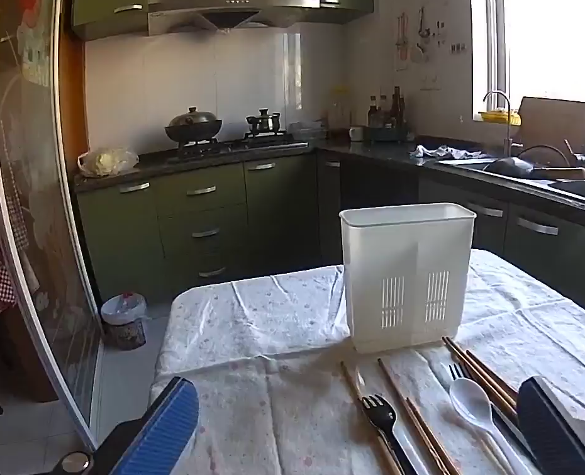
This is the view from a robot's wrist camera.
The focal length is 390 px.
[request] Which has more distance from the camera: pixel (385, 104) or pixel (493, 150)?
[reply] pixel (385, 104)
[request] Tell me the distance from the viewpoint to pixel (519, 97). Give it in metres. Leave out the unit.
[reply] 1.47
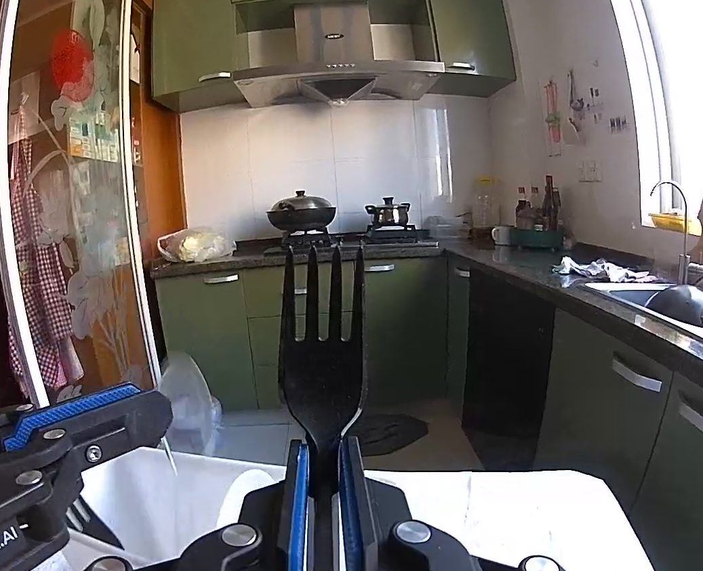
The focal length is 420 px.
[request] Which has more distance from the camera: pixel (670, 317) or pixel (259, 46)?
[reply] pixel (259, 46)
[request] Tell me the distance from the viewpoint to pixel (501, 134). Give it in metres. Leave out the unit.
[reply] 2.10
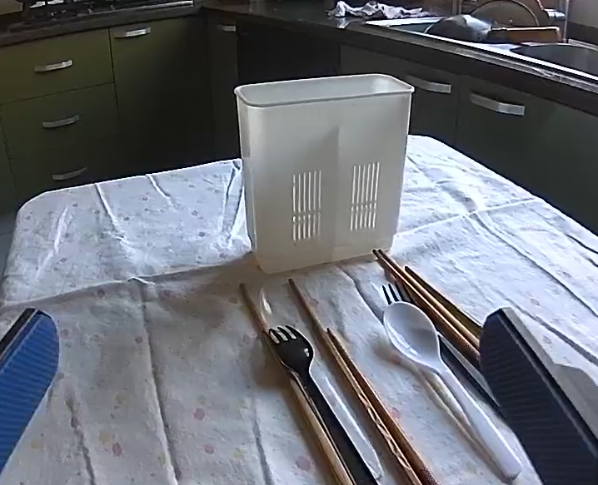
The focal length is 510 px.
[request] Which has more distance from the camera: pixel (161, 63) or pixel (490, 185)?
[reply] pixel (161, 63)
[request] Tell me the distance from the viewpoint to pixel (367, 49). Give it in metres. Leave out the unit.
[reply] 1.15
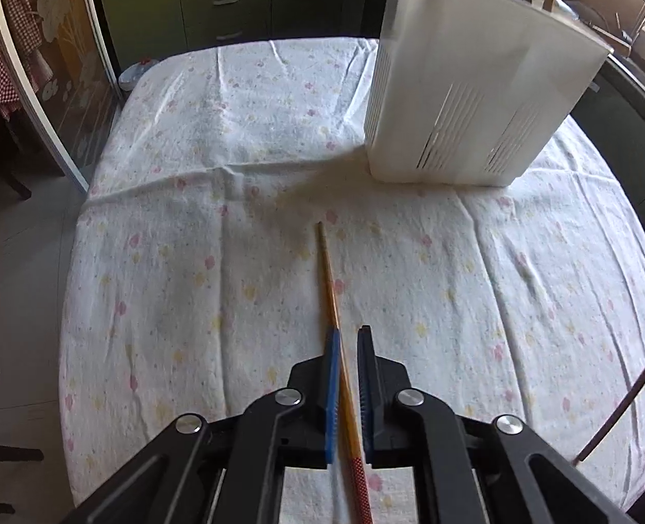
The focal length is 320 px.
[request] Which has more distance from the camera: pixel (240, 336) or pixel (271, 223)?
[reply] pixel (271, 223)
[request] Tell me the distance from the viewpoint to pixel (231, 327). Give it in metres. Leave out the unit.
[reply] 0.18
